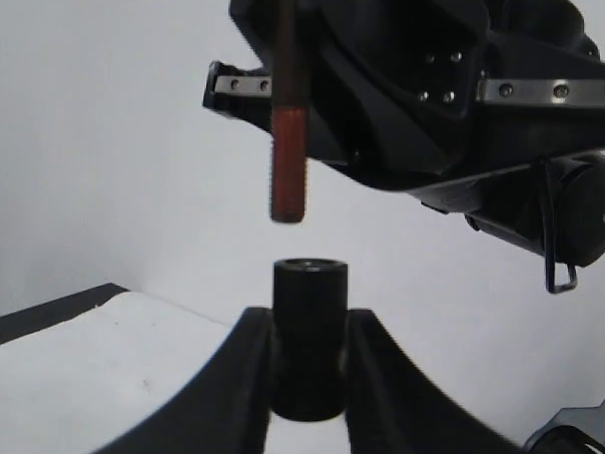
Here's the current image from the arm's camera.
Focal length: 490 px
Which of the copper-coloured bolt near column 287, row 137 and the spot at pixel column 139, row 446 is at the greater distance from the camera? the copper-coloured bolt near column 287, row 137
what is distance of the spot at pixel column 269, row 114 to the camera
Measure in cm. 20.8 centimetres
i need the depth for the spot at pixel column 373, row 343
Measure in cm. 9.8 centimetres
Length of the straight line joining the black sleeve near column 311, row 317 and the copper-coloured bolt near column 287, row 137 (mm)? 42 millimetres
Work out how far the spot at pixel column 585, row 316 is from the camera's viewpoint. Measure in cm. 61.6 centimetres
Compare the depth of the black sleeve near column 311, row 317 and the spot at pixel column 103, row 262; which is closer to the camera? the black sleeve near column 311, row 317
